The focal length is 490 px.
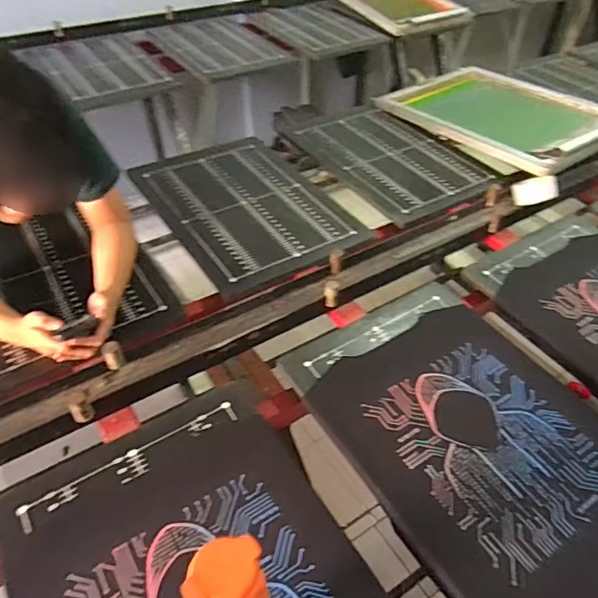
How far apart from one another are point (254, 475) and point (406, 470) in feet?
0.79

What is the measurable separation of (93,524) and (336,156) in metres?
1.20

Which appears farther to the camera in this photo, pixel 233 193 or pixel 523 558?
pixel 233 193

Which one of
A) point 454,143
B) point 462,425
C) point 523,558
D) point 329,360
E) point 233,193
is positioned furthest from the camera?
point 454,143

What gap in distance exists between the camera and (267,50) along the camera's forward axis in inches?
95.12

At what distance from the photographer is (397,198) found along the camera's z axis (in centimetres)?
133.5

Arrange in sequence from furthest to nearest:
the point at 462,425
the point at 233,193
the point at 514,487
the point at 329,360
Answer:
the point at 233,193
the point at 329,360
the point at 462,425
the point at 514,487

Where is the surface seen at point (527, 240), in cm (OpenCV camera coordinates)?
(58.4, -14.8, 122.6)

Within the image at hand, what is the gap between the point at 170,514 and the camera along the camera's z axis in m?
0.71

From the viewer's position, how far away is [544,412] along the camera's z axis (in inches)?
32.26

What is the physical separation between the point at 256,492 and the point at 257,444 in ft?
0.27

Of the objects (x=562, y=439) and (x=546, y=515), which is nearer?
(x=546, y=515)

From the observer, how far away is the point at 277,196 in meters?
1.35

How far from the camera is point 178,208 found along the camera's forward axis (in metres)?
1.35

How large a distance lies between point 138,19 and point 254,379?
2.27m

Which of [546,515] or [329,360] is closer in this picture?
[546,515]

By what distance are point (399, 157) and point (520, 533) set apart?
1121 mm

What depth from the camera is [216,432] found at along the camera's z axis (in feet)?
2.63

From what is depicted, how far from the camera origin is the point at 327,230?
4.019 feet

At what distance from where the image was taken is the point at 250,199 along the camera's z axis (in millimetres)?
1332

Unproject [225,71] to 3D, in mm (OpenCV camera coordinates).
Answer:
(-288, -898, 2041)

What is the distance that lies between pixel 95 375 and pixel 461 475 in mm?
651

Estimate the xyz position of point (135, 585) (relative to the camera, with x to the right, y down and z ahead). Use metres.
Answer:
(-0.216, 0.380, 0.641)
